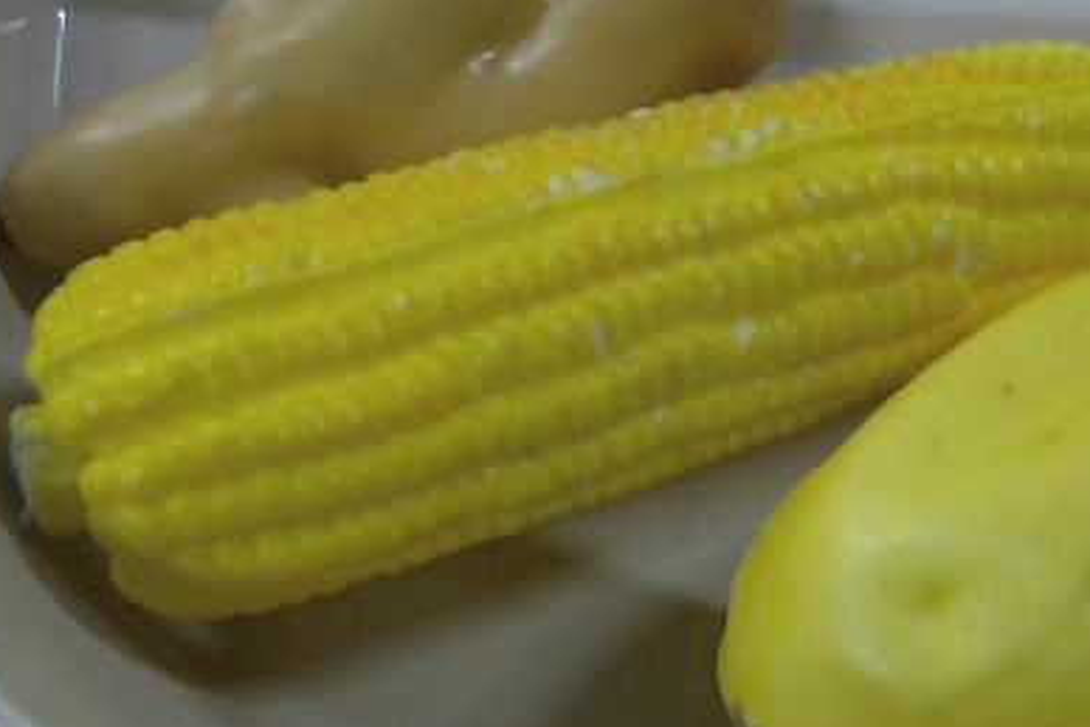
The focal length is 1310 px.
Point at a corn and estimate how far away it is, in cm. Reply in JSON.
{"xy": [311, 395], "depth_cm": 16.4}
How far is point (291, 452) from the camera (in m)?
0.17
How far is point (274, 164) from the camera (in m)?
0.21
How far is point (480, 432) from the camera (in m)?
0.17
